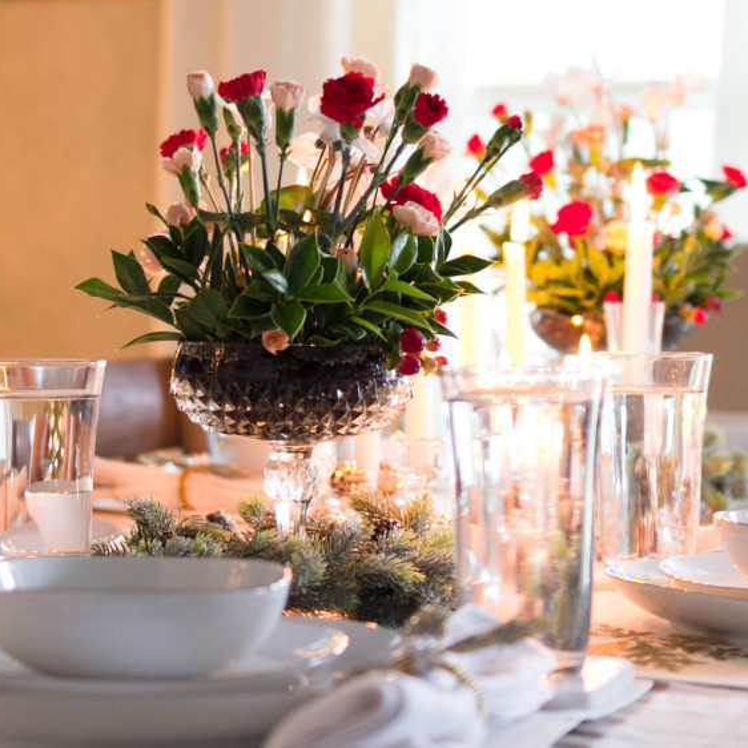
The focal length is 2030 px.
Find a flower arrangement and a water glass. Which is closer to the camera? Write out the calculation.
Flower arrangement: at (312, 217), depth ≈ 144.0 cm
Water glass: at (529, 497), depth ≈ 107.7 cm
Depths: 107.7 < 144.0
Closer to the camera: water glass
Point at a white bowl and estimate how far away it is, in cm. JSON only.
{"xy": [131, 614], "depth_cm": 97.2}
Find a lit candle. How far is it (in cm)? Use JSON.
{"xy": [639, 270], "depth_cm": 179.9}
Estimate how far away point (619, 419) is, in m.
1.486
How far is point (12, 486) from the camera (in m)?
1.264
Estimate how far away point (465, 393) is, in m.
1.092
